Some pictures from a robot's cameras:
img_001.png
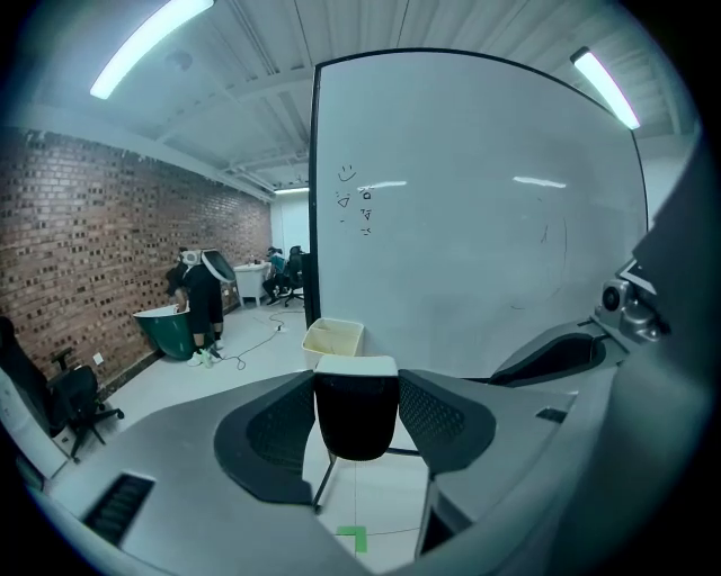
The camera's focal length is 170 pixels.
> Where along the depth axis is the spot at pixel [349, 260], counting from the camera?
1.3 feet.
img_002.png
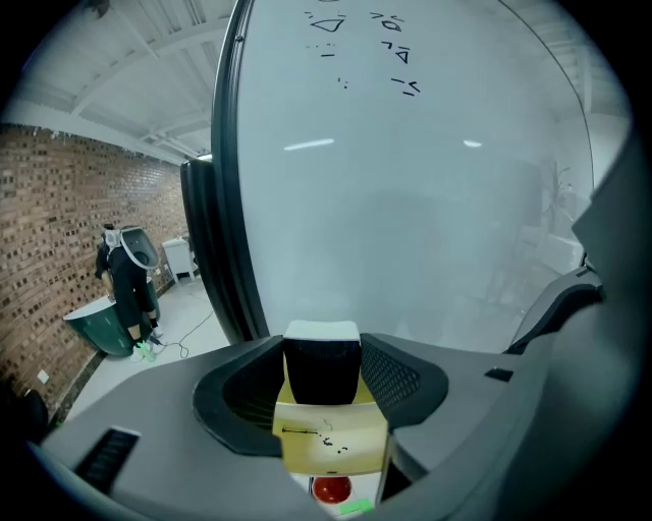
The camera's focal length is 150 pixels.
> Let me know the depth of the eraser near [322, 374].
0.3 feet.
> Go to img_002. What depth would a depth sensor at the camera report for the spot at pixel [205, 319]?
4.9 feet.
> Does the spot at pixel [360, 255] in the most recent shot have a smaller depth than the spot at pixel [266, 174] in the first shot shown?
Yes.
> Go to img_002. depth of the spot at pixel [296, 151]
0.3 feet.
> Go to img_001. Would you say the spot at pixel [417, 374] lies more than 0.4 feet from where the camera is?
No.
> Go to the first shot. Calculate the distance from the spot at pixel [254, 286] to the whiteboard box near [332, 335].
11.1 feet.
